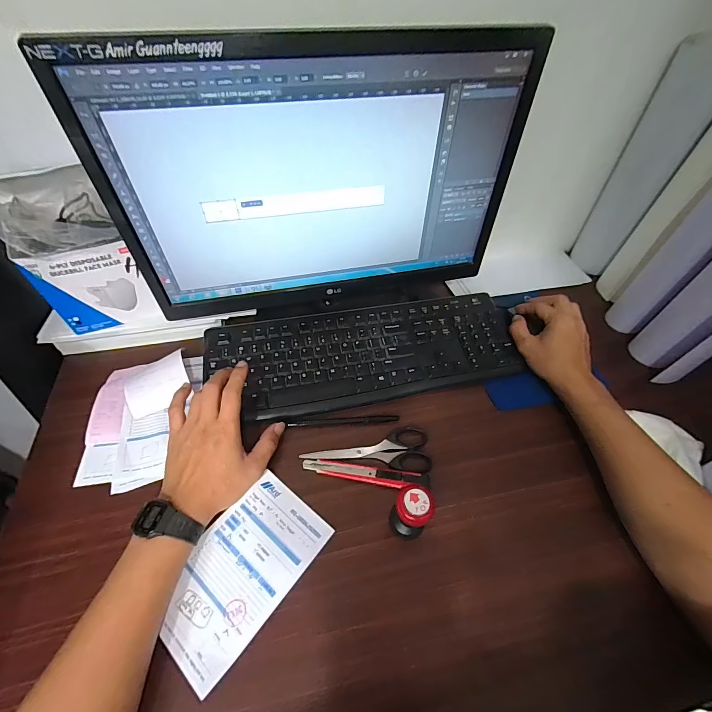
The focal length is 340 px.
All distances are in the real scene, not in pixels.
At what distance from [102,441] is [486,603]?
46.2cm

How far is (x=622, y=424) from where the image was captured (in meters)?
0.402

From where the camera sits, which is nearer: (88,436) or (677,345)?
(88,436)

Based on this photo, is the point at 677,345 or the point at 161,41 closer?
the point at 161,41

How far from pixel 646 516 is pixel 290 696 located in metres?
0.378

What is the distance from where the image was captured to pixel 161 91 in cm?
28.4

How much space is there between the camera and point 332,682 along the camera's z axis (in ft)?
0.993

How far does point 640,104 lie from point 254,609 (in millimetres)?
779

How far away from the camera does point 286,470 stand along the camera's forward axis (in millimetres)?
403

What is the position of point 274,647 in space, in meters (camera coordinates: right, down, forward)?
(-0.073, 0.261, 0.309)

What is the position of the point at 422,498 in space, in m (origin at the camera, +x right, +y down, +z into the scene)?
(0.061, 0.131, 0.317)

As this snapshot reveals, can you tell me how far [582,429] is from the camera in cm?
42.6

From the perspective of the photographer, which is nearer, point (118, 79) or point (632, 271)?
point (118, 79)

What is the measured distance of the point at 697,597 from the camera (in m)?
0.306

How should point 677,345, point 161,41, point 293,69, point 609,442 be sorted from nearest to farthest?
point 161,41 < point 293,69 < point 609,442 < point 677,345

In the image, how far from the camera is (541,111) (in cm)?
53.1

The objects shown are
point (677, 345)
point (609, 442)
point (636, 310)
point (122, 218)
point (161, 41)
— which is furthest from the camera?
point (636, 310)

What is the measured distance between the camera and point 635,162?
51.2 centimetres

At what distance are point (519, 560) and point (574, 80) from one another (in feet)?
2.091

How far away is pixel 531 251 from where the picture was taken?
0.636m

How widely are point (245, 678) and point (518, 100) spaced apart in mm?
601

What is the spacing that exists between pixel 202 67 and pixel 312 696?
535mm

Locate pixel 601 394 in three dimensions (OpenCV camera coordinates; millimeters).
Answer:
(299, 47, 421)
